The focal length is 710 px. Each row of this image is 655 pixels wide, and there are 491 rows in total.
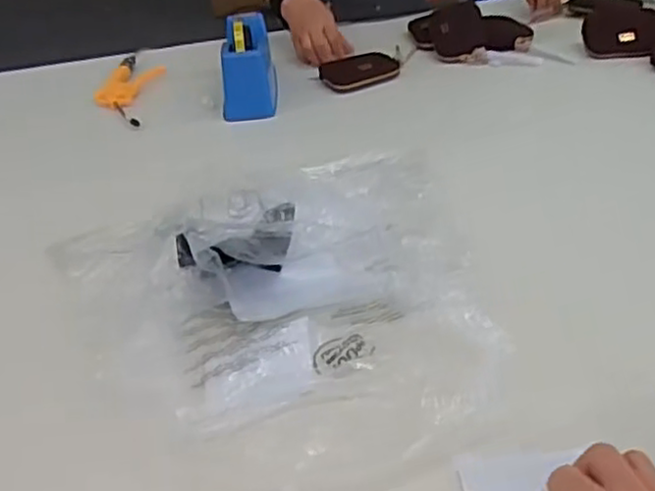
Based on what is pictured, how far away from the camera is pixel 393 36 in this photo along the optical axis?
3.725 ft

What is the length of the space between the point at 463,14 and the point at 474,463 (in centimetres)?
76.6

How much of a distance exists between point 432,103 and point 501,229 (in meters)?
0.294

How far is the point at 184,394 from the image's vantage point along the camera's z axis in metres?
0.554

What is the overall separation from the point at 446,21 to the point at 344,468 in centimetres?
76.5

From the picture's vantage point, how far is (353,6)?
1.206 meters

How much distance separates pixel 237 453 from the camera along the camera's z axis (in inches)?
19.97

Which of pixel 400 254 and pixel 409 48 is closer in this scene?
pixel 400 254

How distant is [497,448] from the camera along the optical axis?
475mm

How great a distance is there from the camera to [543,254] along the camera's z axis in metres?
0.705

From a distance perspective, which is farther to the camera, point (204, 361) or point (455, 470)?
point (204, 361)

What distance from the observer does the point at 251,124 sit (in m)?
0.965

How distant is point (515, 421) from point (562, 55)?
673 mm

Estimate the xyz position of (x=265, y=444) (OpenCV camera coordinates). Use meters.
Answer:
(-0.045, 0.143, 0.510)

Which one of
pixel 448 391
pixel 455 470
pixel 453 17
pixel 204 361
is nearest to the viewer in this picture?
pixel 455 470

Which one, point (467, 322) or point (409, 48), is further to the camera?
point (409, 48)

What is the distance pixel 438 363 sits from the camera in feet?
1.794

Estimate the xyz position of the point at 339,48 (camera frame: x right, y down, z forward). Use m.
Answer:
(0.018, -0.300, 1.078)

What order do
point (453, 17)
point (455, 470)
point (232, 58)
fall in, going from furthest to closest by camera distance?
point (453, 17), point (232, 58), point (455, 470)

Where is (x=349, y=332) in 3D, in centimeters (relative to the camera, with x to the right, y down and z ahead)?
(1.8, 7.4, 60.1)

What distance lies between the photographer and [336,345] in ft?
1.915

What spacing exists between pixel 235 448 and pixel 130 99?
67.1 cm

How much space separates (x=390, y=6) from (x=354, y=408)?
33.90 inches
